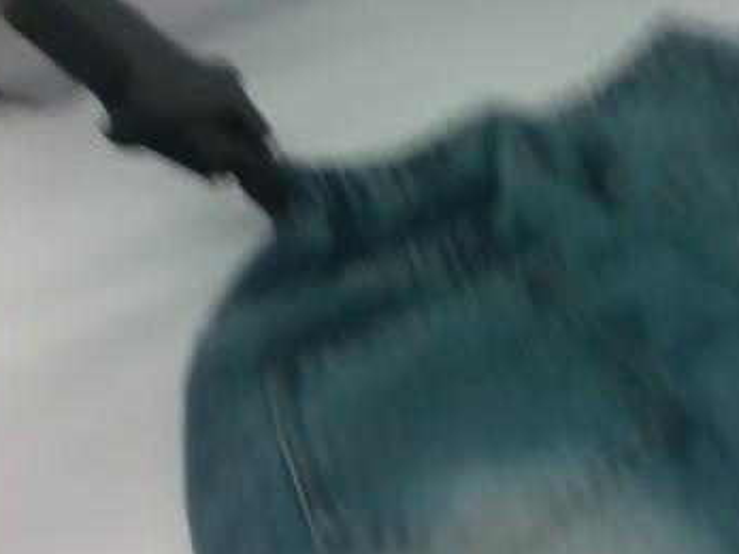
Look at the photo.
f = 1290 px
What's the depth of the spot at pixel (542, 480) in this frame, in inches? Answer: ~15.7 inches
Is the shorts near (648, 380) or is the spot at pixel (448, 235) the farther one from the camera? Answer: the spot at pixel (448, 235)
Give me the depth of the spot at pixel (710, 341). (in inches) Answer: ~16.6 inches
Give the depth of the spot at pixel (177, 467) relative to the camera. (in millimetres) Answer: ~464 millimetres
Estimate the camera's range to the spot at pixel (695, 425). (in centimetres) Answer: ~39.7 centimetres
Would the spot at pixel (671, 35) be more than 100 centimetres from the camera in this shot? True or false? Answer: false
